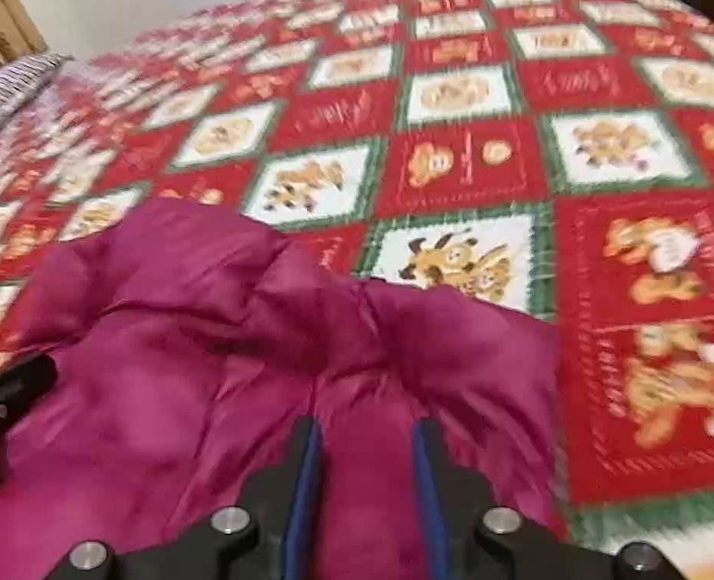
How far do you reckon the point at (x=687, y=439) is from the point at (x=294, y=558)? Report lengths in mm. Estimated: 135 mm.
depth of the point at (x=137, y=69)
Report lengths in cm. Looks like 73.7 cm.
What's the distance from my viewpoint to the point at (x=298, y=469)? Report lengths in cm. Roughly 8.6 cm.
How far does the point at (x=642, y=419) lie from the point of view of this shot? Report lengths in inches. Estimated at 5.3 in.
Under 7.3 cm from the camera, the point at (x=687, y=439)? No.
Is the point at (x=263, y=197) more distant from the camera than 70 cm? No.
